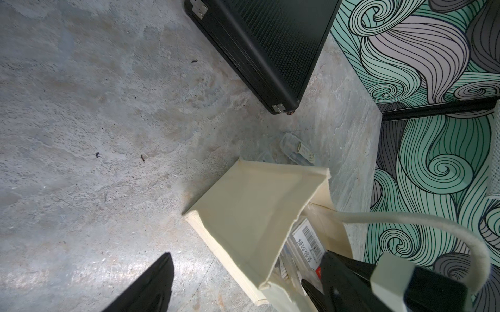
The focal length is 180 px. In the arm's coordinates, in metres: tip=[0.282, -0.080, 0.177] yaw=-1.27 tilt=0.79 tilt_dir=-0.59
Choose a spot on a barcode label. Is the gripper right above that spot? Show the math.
Barcode label: at (311, 248)
Spot straight below the gripper: (166, 199)
Error right in the image ≈ 0.141 m
Error up in the image ≈ -0.056 m
Image right, in the arm's axes = (cos(yaw), sin(yaw)) = (cos(-1.27), sin(-1.27)) = (0.296, -0.955)
Image up, in the arm's axes = (-sin(yaw), cos(yaw)) = (0.955, 0.296)
Move = error right × image right + error up × image up = 0.141 × (0.296, -0.955) + (-0.056) × (0.955, 0.296) = (-0.012, -0.151) m
New position = tip + move = (0.282, -0.080) + (-0.012, -0.151) = (0.270, -0.231) m
Distance to move = √((-0.012)² + (-0.151)²) = 0.151 m
Lined up (within 0.02 m)? 0.151 ≥ 0.02, so no
